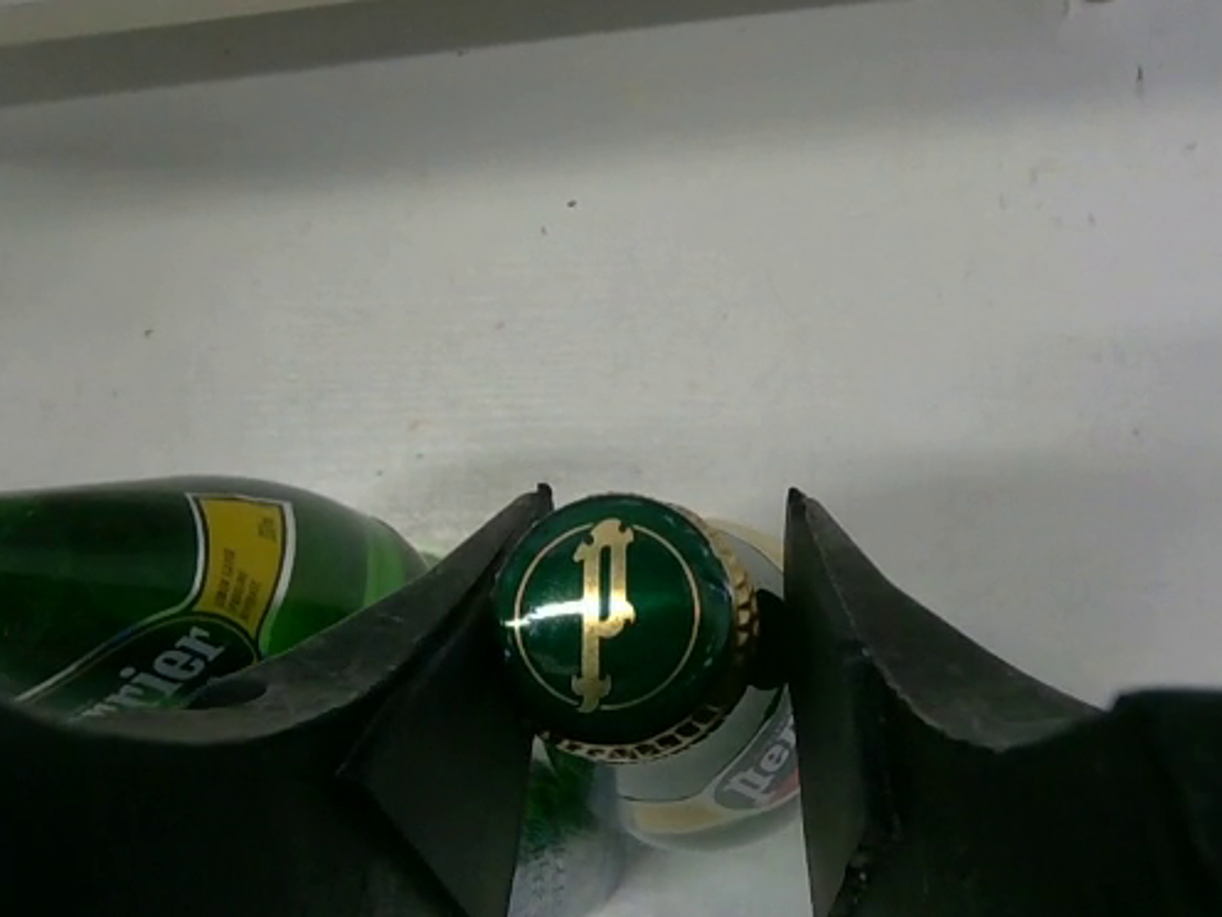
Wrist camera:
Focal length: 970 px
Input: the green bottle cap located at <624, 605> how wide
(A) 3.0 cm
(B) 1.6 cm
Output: (A) 3.0 cm
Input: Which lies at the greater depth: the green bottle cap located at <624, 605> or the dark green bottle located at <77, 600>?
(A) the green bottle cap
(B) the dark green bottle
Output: (B) the dark green bottle
